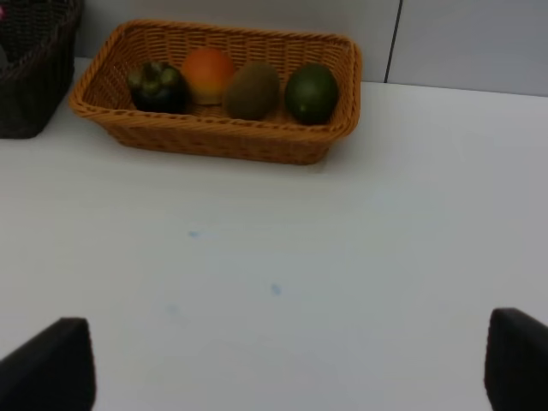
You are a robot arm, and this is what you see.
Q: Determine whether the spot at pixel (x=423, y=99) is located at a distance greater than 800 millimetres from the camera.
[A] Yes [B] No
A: [B] No
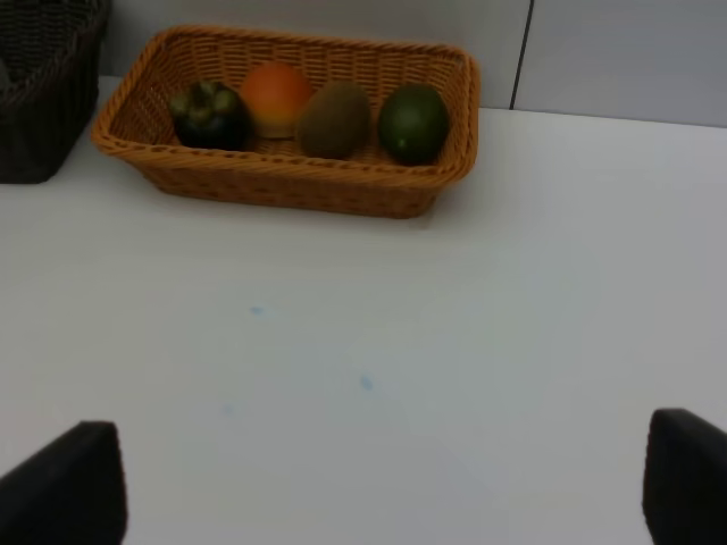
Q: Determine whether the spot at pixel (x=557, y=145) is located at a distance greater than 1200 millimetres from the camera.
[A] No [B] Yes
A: [A] No
